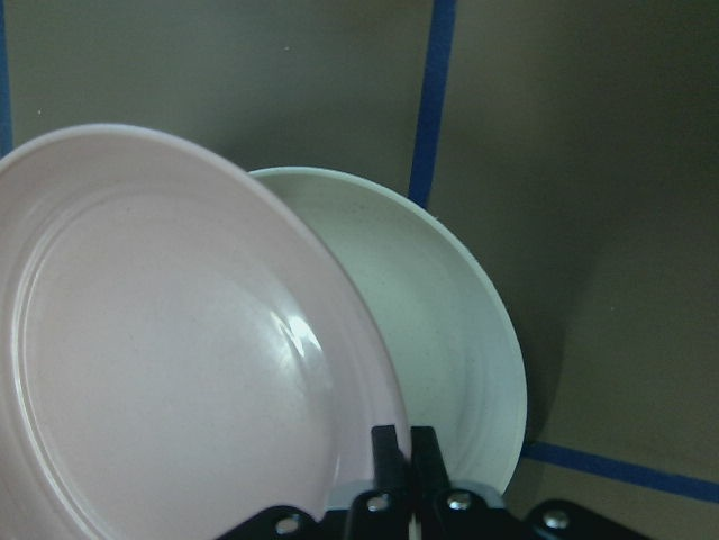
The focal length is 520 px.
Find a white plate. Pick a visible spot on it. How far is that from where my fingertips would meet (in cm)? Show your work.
Where the fingertips would meet: pixel (402, 459), depth ≈ 16.0 cm
White plate: pixel (435, 304), depth ≈ 23.2 cm
Forward = object depth − fingertip depth = 23.2 − 16.0 = 7.2 cm
Right of the fingertips ≈ 2.0 cm
Down from the fingertips ≈ -4.3 cm
Distance = √(forward² + right² + down²) = √(7.2² + 2.0² + (-4.3)²) = 8.6 cm
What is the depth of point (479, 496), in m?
0.12
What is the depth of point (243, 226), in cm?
18.4
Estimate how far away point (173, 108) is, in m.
0.26
